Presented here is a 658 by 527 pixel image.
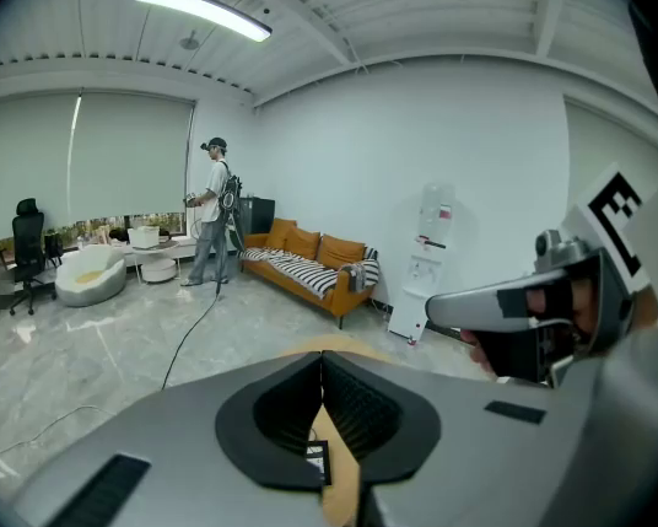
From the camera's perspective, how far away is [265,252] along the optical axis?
2207 millimetres

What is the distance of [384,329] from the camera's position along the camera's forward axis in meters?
1.63

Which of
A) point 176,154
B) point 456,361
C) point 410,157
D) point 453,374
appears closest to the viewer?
point 453,374

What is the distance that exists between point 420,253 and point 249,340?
146.4 cm

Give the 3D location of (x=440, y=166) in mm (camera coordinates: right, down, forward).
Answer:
(993, -865, 1420)

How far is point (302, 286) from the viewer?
5.428ft

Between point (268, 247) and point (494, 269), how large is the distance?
8.189 feet

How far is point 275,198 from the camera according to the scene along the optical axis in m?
2.65

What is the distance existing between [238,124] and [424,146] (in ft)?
9.23

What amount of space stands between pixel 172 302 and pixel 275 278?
1.10m

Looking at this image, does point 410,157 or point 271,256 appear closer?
point 410,157

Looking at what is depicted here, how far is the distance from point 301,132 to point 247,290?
216.5 cm

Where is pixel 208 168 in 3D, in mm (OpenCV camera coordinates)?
(-1818, -1449, 2331)

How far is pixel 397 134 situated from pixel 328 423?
7.092 ft

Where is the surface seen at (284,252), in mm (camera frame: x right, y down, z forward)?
(-560, -140, 2275)

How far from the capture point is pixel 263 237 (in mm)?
2499

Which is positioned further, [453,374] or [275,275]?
[275,275]

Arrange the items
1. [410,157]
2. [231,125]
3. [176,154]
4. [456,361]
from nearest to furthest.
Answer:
1. [456,361]
2. [410,157]
3. [176,154]
4. [231,125]

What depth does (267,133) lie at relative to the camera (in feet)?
8.32

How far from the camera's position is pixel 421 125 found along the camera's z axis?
1418 millimetres

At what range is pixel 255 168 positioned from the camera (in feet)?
9.17

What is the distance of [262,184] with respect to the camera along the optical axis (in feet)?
9.09

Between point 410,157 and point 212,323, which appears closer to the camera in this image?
point 212,323
